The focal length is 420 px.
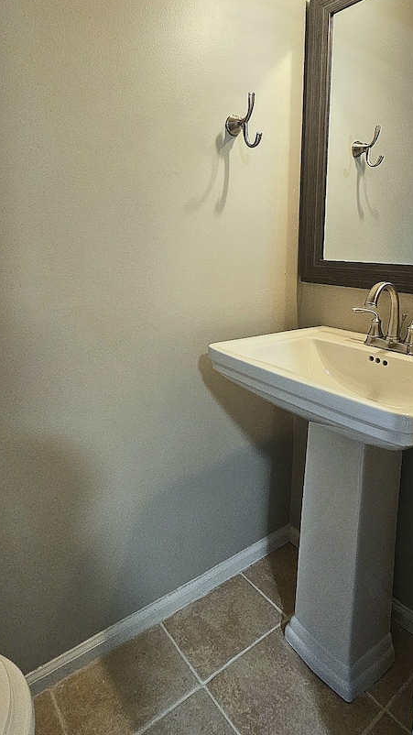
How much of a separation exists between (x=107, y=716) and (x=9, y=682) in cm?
59

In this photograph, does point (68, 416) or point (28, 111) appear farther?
point (68, 416)

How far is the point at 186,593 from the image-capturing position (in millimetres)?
1469

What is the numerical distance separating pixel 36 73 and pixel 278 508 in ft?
5.16

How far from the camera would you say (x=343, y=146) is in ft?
4.03

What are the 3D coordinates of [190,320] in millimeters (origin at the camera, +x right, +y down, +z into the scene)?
(-45, -148, 1223)

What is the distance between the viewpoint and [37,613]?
1.16 meters

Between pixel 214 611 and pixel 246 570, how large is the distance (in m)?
0.21

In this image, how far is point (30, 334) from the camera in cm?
97

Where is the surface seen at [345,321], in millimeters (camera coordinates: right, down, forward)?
(455, -160, 1351)

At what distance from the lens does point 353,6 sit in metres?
1.09

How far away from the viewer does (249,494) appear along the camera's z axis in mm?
1555

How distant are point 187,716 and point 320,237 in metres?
1.36

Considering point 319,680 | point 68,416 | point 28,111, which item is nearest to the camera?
point 28,111

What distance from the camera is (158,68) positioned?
96cm

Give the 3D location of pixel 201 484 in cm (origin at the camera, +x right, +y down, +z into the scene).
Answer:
(-1, 36, 140)

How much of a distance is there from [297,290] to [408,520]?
31.1 inches

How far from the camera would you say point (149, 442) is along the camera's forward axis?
1.24m

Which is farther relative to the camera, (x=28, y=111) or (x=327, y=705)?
(x=327, y=705)

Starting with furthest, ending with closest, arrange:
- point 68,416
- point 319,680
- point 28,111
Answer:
point 319,680 → point 68,416 → point 28,111

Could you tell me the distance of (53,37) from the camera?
813 mm

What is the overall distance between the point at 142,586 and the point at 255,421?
1.97ft
